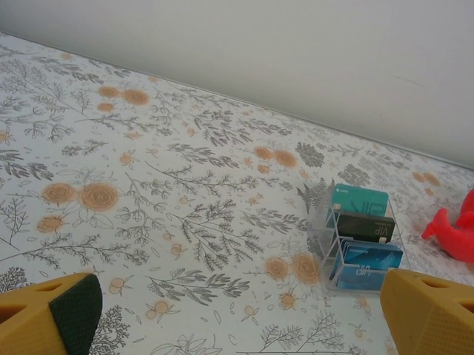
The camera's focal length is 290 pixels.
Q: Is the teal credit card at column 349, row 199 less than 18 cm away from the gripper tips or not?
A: no
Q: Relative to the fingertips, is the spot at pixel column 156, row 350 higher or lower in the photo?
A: lower
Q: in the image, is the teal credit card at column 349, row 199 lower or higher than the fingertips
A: higher
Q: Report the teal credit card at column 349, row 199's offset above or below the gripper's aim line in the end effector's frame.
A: down by 11.6 cm
